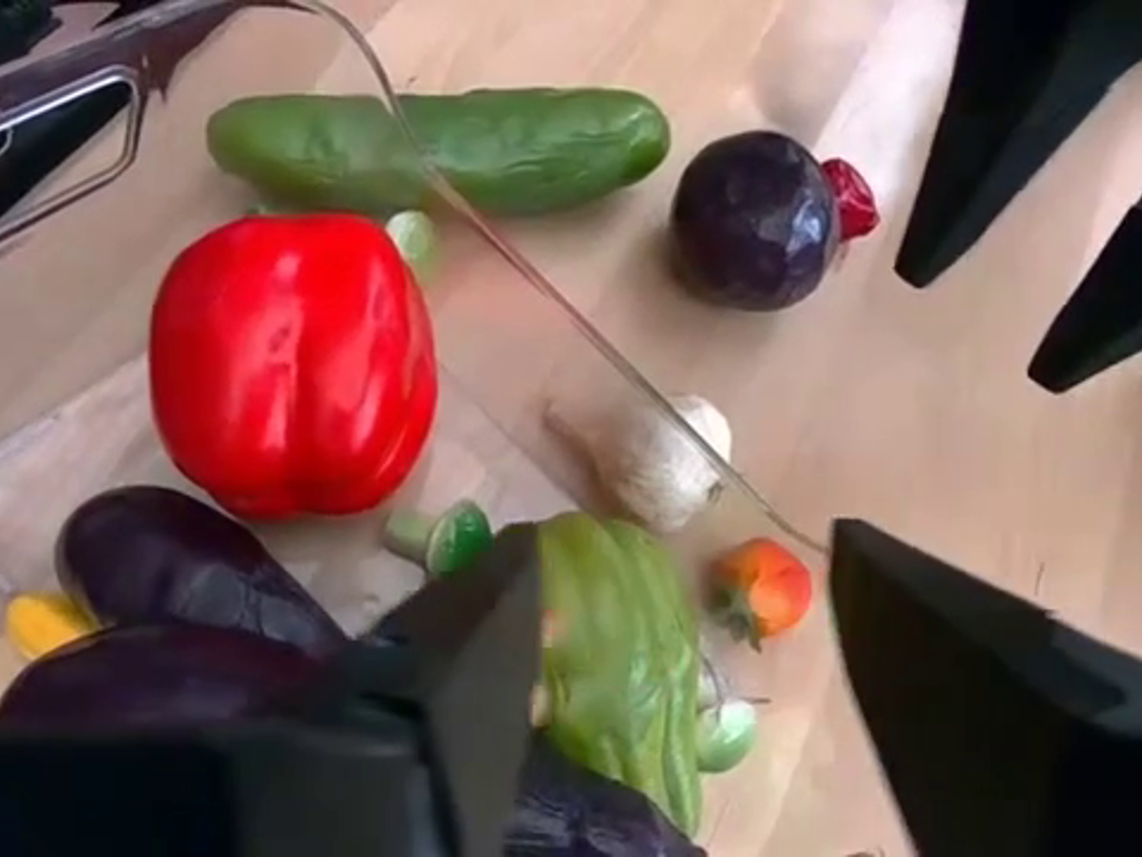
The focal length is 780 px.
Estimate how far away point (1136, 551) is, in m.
0.324
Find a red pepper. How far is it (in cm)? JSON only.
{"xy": [293, 384], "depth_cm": 19.8}
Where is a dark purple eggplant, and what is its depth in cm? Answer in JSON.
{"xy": [162, 560], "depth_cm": 19.9}
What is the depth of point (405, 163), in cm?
26.4
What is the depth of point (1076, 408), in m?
0.343
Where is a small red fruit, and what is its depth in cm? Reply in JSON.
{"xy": [760, 572], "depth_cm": 25.2}
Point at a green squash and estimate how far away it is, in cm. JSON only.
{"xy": [622, 655], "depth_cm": 20.5}
